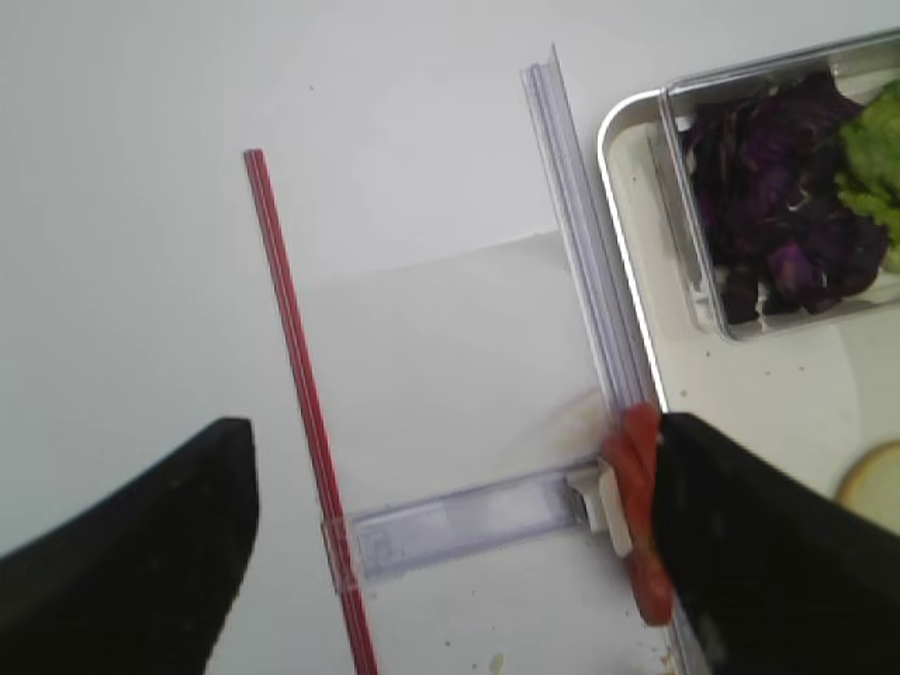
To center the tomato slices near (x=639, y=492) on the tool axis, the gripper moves 9 centimetres right and 12 centimetres down.
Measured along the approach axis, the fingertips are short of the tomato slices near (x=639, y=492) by 16 centimetres.
